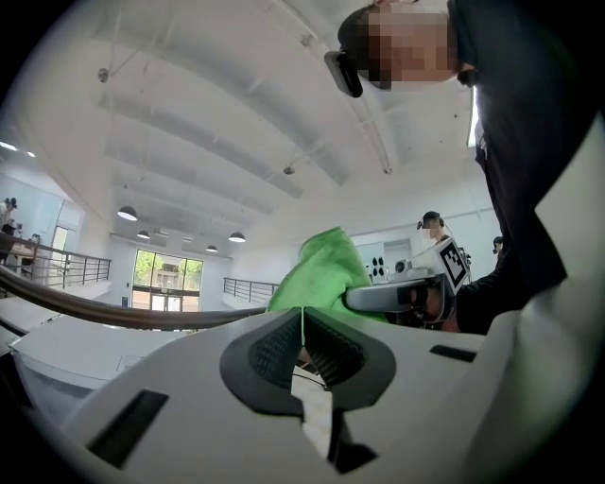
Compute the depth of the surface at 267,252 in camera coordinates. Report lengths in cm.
515 cm

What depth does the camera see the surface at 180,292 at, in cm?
512 cm

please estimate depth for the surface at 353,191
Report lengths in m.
3.27 m

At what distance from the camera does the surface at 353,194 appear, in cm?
326 cm

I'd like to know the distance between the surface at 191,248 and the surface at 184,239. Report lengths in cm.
47 cm

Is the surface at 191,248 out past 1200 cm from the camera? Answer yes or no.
no

